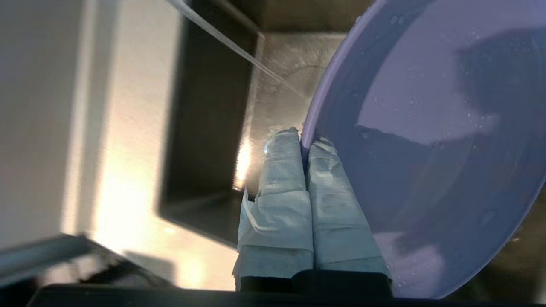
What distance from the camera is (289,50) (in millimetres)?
619

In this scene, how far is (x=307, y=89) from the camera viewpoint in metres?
0.599

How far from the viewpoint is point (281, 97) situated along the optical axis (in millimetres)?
627

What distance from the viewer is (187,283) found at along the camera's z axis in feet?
1.502

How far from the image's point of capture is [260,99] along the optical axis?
64.9 centimetres

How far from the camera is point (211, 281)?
433 millimetres

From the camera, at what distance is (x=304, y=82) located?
60.5 cm
